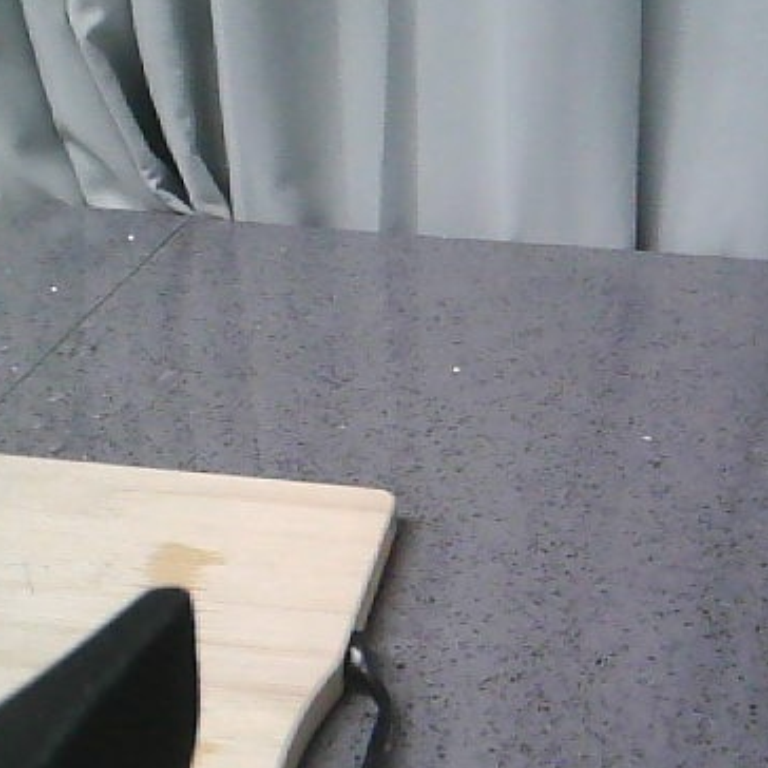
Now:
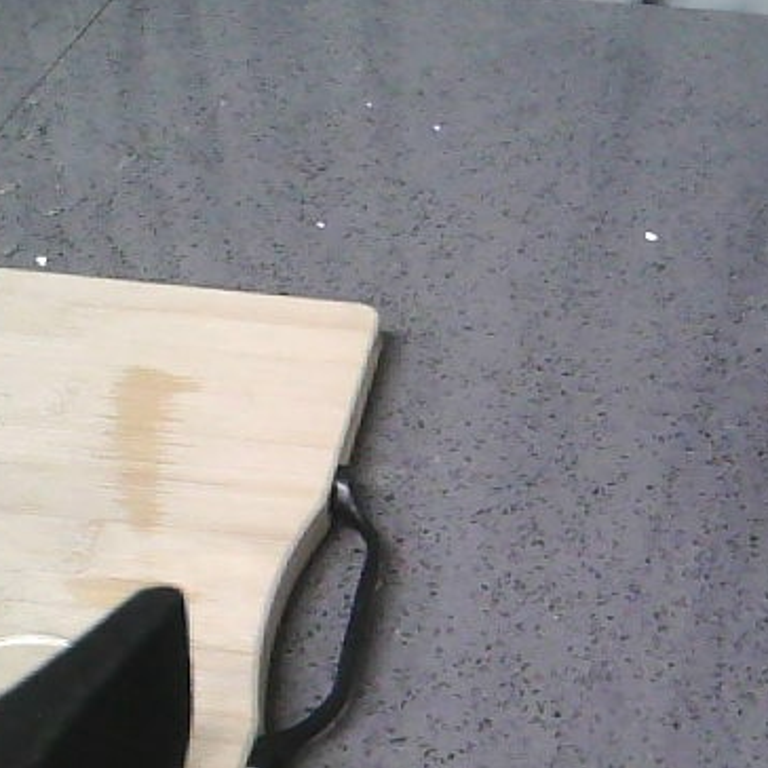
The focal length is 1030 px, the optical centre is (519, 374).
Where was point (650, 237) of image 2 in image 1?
[646, 438]
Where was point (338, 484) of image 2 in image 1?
[353, 649]
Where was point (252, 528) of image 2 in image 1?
[270, 685]
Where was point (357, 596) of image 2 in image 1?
[367, 755]
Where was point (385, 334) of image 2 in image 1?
[399, 519]
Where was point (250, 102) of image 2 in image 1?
[282, 326]
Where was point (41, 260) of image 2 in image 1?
[85, 456]
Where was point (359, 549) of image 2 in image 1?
[371, 713]
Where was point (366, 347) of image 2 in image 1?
[382, 525]
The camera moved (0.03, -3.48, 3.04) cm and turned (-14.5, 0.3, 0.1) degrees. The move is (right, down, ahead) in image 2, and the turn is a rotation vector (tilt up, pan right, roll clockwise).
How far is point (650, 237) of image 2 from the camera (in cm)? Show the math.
Match in image 1: (646, 438)
Lens distortion: small
With the camera's turn undone = (646, 438) rotated by (14.5, -0.3, -0.1) degrees = (642, 175)
Parallax in y = 175 - 237 = -62 px
Pixels from centre = 175 - 374 = -199 px
Depth = (focal length * move down - pixels from centre * move ahead) / parallax = (1030 * (-3.48) - (-199) * 3.04) / (-62) = (-3584.4 - (-604.96)) / (-62) = -2979.44 / (-62) = 48.1 cm
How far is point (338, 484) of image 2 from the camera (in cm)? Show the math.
Match in image 1: (353, 649)
Lens distortion: small
With the camera's turn undone = (353, 649) rotated by (14.5, -0.3, -0.1) degrees = (353, 382)
Parallax in y = 382 - 484 = -102 px
Pixels from centre = 382 - 374 = 8 px
Depth = (focal length * move down - pixels from centre * move ahead) / parallax = (1030 * (-3.48) - 8 * 3.04) / (-102) = (-3584.4 - 24.32) / (-102) = -3608.72 / (-102) = 35.4 cm
